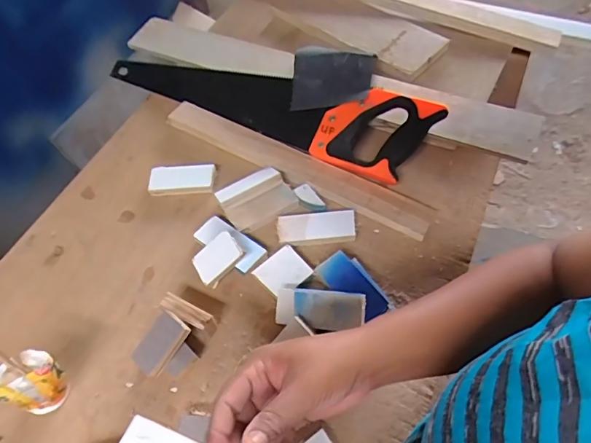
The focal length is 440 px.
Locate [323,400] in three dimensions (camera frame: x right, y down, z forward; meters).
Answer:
(0.020, 0.123, 0.305)

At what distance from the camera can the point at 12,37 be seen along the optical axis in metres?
0.856

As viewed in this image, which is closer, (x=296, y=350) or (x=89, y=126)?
(x=296, y=350)

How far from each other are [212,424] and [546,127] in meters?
1.751

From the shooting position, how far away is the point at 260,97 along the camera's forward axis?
637 mm

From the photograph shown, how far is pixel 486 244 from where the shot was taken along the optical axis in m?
1.407

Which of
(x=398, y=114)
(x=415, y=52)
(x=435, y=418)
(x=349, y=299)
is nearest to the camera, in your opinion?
(x=435, y=418)

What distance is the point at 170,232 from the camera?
565 millimetres

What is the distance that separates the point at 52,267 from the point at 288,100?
0.374 m

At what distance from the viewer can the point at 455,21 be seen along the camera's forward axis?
667 millimetres

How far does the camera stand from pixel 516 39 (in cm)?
66.5

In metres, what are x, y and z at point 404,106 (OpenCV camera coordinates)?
(0.139, -0.146, 0.563)

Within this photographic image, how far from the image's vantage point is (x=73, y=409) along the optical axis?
1.488 ft

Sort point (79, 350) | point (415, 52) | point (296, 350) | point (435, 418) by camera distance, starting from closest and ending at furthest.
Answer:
point (435, 418)
point (296, 350)
point (79, 350)
point (415, 52)

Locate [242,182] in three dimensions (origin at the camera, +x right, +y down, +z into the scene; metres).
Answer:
(-0.069, -0.050, 0.572)

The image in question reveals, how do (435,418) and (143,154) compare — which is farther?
(143,154)

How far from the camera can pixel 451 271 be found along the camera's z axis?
0.517 meters

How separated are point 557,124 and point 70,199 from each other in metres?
1.711

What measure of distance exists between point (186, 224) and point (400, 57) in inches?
15.44

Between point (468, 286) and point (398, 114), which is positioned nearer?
point (468, 286)

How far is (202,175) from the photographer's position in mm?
592

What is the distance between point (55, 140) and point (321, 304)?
783 mm

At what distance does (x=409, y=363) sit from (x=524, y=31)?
55.7cm
